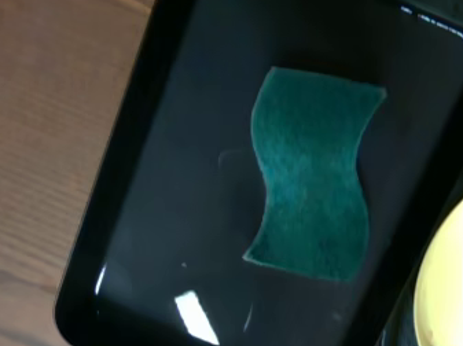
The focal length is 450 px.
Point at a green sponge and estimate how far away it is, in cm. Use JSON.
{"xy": [313, 110], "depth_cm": 24.9}
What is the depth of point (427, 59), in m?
0.269
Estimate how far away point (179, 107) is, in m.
0.278
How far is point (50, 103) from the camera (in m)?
0.280
